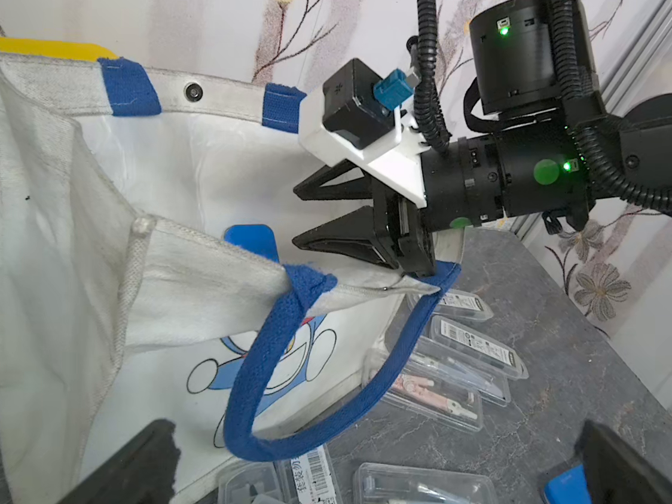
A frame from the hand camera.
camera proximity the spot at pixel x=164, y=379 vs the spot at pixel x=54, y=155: The spot at pixel x=54, y=155
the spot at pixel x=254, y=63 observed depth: 0.51 m
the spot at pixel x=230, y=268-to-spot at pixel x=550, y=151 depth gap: 0.05 m
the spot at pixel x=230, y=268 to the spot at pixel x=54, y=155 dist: 0.09 m
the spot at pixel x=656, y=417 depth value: 0.56 m
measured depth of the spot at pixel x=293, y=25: 0.49 m
